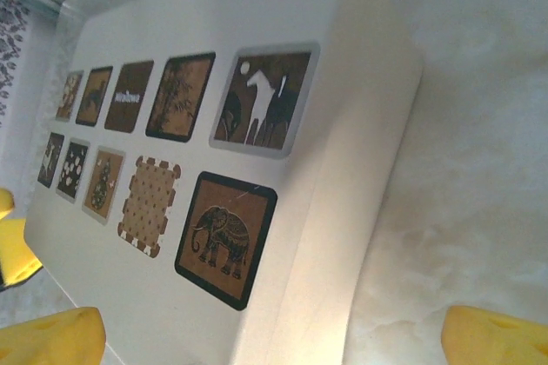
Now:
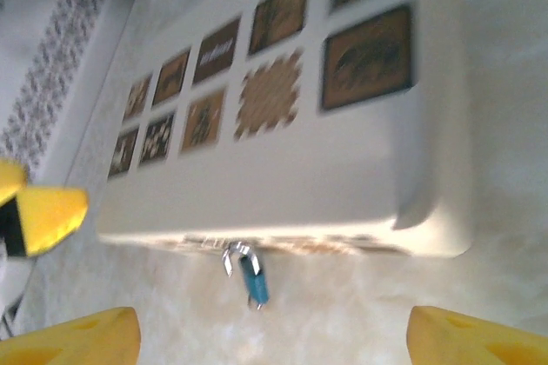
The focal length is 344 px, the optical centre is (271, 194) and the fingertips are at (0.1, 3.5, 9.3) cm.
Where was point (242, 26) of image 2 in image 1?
[151, 80]
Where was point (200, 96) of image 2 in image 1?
[106, 148]
